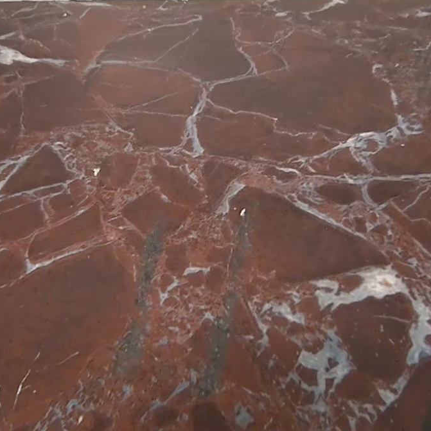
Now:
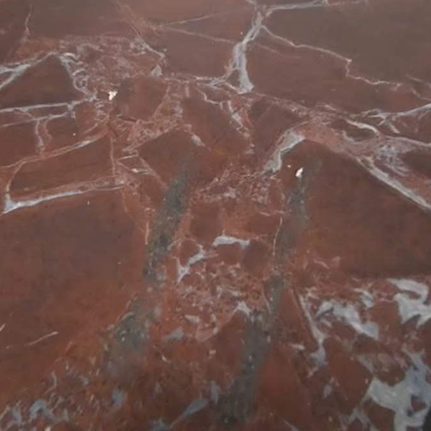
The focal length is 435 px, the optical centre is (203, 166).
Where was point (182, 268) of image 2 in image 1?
[162, 295]
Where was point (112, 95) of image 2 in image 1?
[96, 171]
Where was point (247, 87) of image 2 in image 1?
[199, 151]
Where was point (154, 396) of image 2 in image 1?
[152, 385]
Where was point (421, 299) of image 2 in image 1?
[333, 292]
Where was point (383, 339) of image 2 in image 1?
[307, 323]
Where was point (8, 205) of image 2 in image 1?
[29, 267]
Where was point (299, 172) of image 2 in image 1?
[243, 212]
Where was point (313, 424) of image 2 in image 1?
[262, 386]
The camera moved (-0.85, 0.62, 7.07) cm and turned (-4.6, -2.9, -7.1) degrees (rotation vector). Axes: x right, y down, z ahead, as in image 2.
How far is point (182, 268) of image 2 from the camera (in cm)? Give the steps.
Match in image 1: (162, 295)
Lens distortion: small, but non-square pixels can throw off triangulation
Depth ≈ 17.0 cm
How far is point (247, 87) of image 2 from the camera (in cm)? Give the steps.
Match in image 1: (199, 151)
Lens distortion: small, but non-square pixels can throw off triangulation
Depth ≈ 23.8 cm
